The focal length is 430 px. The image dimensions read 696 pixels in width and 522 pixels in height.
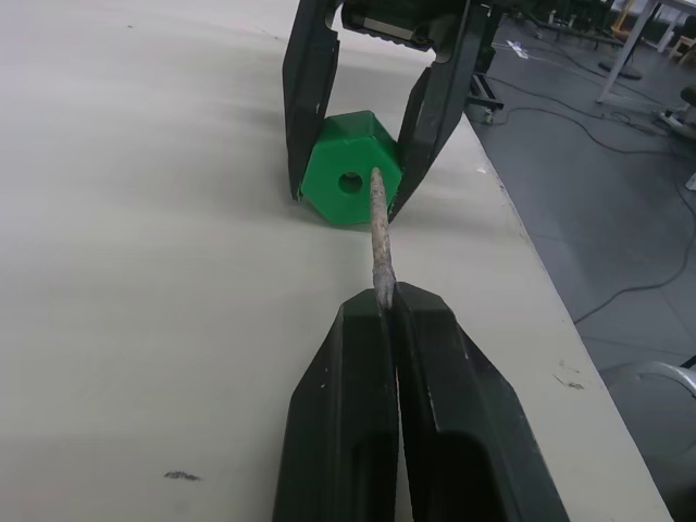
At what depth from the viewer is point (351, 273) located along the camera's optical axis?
132mm

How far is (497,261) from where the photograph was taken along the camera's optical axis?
0.494ft

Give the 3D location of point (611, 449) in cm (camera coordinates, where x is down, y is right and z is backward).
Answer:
(4.7, 6.5, -10.4)

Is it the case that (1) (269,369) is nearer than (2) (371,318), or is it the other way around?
(2) (371,318)

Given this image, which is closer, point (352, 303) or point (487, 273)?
point (352, 303)

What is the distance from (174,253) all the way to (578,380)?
0.119m

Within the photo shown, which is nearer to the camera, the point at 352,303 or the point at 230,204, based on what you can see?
the point at 352,303

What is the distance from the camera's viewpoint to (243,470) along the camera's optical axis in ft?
0.277

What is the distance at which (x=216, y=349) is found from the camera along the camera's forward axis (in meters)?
0.103

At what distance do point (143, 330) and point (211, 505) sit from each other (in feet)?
0.146

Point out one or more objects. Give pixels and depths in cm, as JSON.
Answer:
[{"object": "green block", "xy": [346, 175], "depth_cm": 13.5}]

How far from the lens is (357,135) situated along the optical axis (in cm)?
12.7

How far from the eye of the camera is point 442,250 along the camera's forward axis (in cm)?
15.0

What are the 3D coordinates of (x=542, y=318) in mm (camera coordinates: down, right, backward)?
(18, 61, -133)

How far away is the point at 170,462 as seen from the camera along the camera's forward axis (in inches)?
3.28

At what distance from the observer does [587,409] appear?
0.111m

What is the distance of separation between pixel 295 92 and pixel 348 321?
8.5cm
